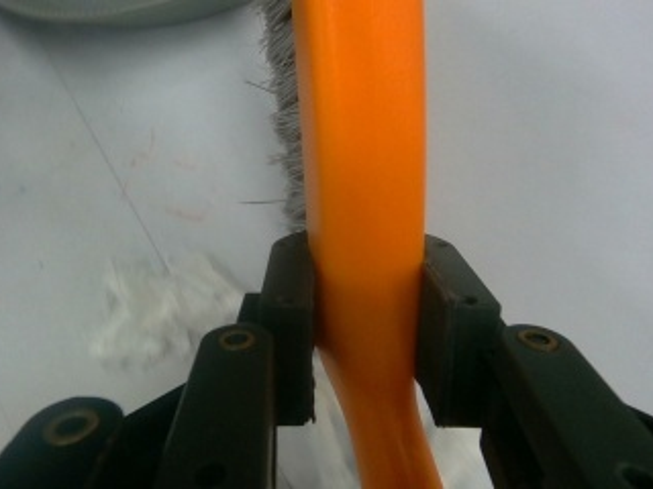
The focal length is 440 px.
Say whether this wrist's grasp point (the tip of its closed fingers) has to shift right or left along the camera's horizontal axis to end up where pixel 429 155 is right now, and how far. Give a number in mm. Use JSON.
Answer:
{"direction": "right", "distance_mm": 36}

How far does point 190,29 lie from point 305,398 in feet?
0.650

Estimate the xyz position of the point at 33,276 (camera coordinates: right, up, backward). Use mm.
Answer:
(-133, -14, -197)

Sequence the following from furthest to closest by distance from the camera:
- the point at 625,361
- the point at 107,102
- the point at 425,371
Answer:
the point at 107,102 → the point at 625,361 → the point at 425,371

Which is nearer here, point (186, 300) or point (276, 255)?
point (276, 255)

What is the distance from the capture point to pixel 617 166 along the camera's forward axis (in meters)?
0.176

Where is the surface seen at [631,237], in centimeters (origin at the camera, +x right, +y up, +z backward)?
(11.6, 0.3, -17.0)

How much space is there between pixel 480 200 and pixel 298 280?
119 mm

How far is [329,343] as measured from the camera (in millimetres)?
93

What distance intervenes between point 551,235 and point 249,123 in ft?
0.444

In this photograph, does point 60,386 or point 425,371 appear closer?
point 425,371

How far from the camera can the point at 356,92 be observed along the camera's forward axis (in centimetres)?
8.0

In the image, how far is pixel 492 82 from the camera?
0.189 meters

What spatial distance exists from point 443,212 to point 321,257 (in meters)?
0.104

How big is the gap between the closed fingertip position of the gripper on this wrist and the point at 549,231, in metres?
0.102

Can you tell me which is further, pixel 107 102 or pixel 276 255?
pixel 107 102

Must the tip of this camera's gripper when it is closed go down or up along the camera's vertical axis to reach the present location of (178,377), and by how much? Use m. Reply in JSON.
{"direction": "down", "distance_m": 0.046}

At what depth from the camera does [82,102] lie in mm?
212

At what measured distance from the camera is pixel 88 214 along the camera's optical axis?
0.656ft

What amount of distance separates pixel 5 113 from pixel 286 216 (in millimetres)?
155

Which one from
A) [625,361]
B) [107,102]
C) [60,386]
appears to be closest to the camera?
[625,361]

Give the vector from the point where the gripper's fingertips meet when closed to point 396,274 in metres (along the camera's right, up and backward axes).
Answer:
(0.007, 0.003, 0.025)

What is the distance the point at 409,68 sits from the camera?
8.0 centimetres

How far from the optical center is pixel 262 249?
0.187 metres

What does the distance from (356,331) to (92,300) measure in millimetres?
149

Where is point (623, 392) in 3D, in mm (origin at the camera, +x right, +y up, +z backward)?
(106, -53, -159)

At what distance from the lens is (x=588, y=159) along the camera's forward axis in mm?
178
